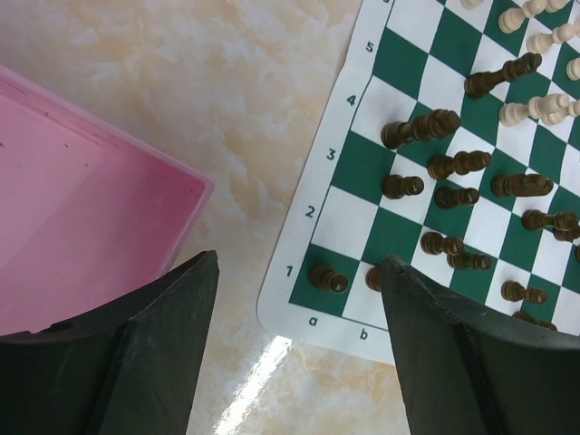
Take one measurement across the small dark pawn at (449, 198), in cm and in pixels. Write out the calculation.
Actual span ≈ 2.8 cm
Edge pixels: (434, 198), (478, 198)
Span in pixels = 478 - 434 = 44 px
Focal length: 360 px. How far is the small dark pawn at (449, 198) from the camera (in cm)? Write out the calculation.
Depth = focal length · actual span / span in pixels = 360 · 2.8 / 44 = 22.9 cm
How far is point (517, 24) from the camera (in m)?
0.26
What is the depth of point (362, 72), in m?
0.22
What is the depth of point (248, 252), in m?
0.20
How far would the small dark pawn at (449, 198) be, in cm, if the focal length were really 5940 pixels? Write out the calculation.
Depth = focal length · actual span / span in pixels = 5940 · 2.8 / 44 = 378.0 cm
